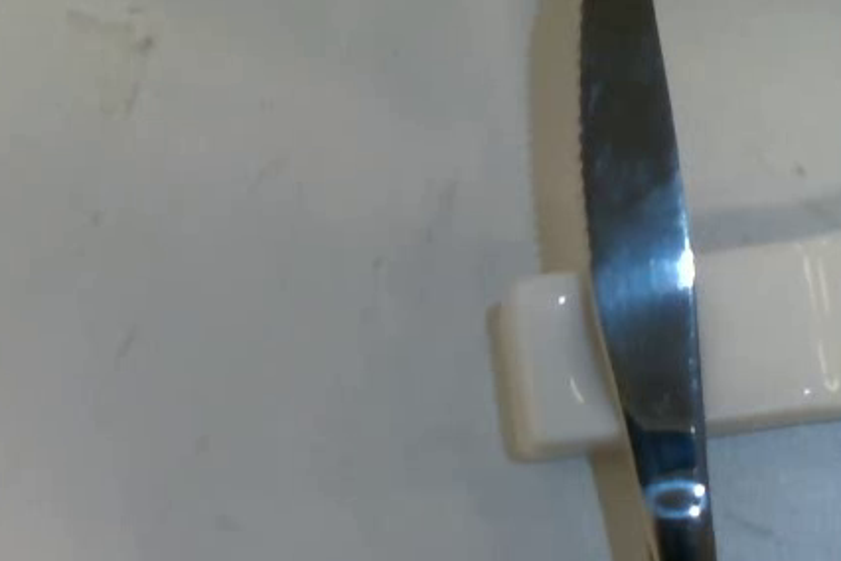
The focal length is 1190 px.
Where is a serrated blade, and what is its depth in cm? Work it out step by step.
Location: (632, 184)
Edge pixels: (620, 402), (702, 393)
Size in the image = sqrt((702 - 620)**2 + (402 - 393)**2) = 82 px
Physical size ~ 1.4 cm
Distance from the camera = focal length * physical size / size in the image = 1190 * 1.4 / 82 = 20.3 cm
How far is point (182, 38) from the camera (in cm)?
24.4
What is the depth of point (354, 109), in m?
0.24
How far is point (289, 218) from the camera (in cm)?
23.6
